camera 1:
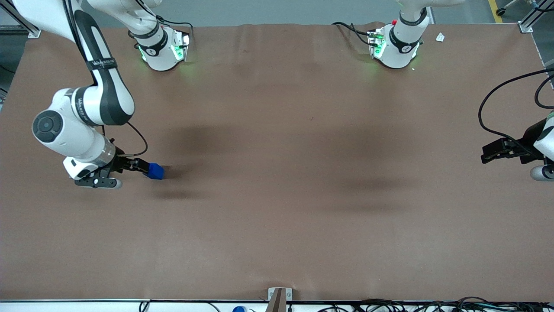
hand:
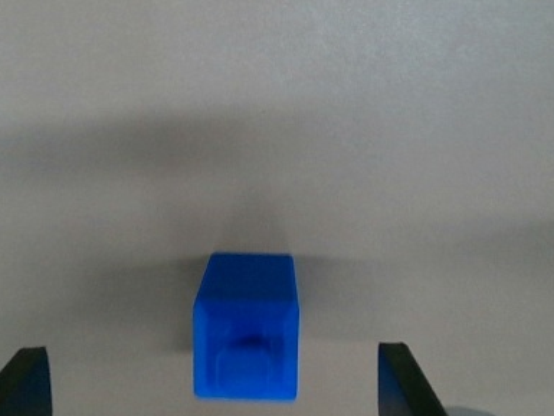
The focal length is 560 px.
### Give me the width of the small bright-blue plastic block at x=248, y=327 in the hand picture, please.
0.045 m

